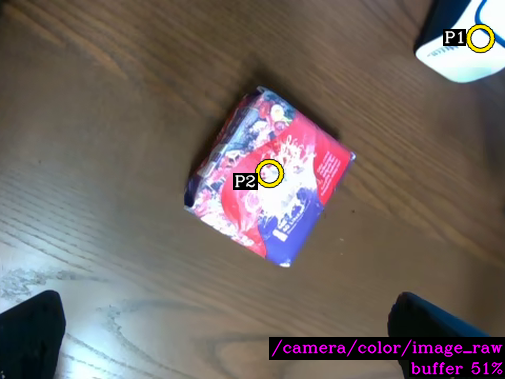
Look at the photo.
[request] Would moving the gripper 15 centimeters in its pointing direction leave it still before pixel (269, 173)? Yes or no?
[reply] yes
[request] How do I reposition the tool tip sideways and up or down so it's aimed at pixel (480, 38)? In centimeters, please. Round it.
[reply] To center pixel (480, 38) on the tool axis, the gripper moves 27 centimeters right and 6 centimeters up.
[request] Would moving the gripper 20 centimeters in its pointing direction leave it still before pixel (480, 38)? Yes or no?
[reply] yes
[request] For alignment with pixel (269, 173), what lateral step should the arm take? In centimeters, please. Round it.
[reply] The side offset from the fingertips to pixel (269, 173) works out to 4 centimeters right.
